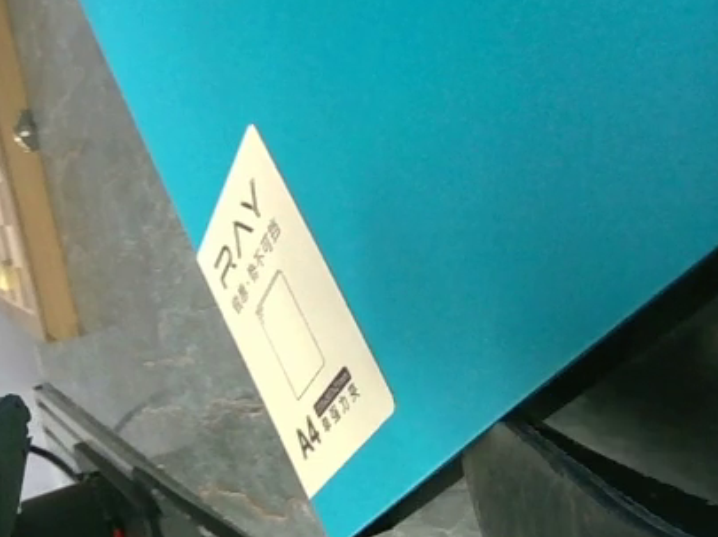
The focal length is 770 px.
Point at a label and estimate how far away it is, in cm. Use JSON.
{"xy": [316, 376], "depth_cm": 18.4}
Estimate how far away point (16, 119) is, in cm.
49.9
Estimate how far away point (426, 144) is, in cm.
14.0
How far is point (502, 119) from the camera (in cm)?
12.4
